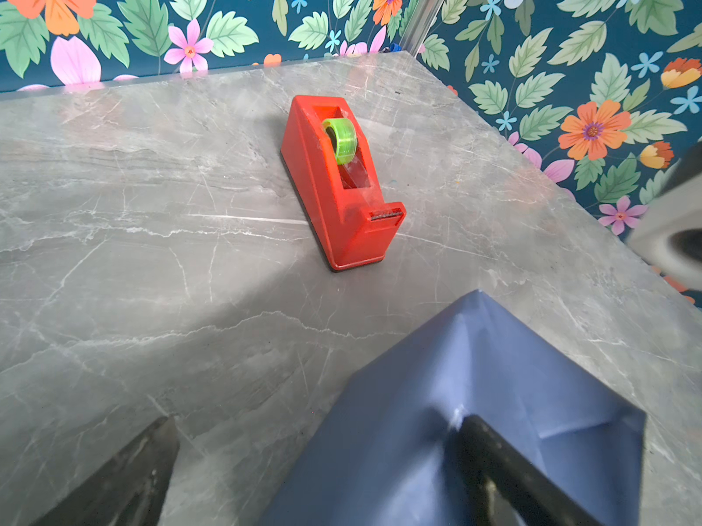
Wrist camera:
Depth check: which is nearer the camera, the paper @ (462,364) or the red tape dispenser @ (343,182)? The paper.
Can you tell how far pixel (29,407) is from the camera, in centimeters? 14.7 centimeters.
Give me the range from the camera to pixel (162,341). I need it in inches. 7.5 inches.
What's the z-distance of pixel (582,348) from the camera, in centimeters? 35.5 centimeters.
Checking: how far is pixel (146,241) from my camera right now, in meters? 0.219 meters.
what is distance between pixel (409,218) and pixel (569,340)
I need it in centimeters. 21.7 centimeters.
